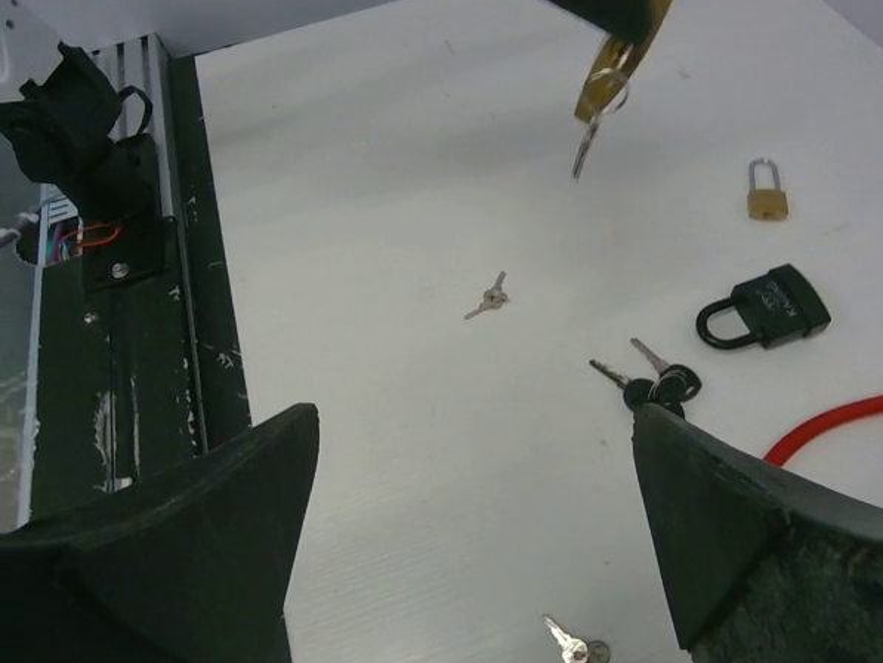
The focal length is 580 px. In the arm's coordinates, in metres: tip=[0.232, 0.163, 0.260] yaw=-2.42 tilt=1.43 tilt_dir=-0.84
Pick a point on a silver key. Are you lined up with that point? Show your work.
Silver key: pixel (573, 647)
Where the gripper would land if it went straight down: (510, 586)
Gap right in the picture ≈ 0.036 m
Gap up in the picture ≈ -0.035 m
Picture right, in the arm's axes = (cos(yaw), sin(yaw)) = (cos(-2.42), sin(-2.42)) = (-0.751, -0.661)
Picture up, in the arm's axes = (-sin(yaw), cos(yaw)) = (0.661, -0.751)
Move = gap right × picture right + gap up × picture up = 0.036 × (-0.751, -0.661) + (-0.035) × (0.661, -0.751) = (-0.050, 0.002) m
New position = tip + move = (0.232, 0.163) + (-0.050, 0.002) = (0.182, 0.165) m
Distance to move = √((-0.050)² + 0.002²) = 0.050 m
Lined up (within 0.02 m)? 0.050 ≥ 0.02, so no
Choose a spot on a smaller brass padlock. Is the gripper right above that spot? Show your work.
Smaller brass padlock: pixel (766, 200)
Where the gripper would land if it went straight down: (510, 586)
Gap right in the picture ≈ 0.229 m
Gap up in the picture ≈ 0.302 m
Picture right, in the arm's axes = (cos(yaw), sin(yaw)) = (cos(-2.42), sin(-2.42)) = (-0.751, -0.661)
Picture up, in the arm's axes = (-sin(yaw), cos(yaw)) = (0.661, -0.751)
Move = gap right × picture right + gap up × picture up = 0.229 × (-0.751, -0.661) + 0.302 × (0.661, -0.751) = (0.028, -0.378) m
New position = tip + move = (0.232, 0.163) + (0.028, -0.378) = (0.260, -0.215) m
Distance to move = √(0.028² + (-0.378)²) = 0.379 m
Lined up (within 0.02 m)? 0.379 ≥ 0.02, so no
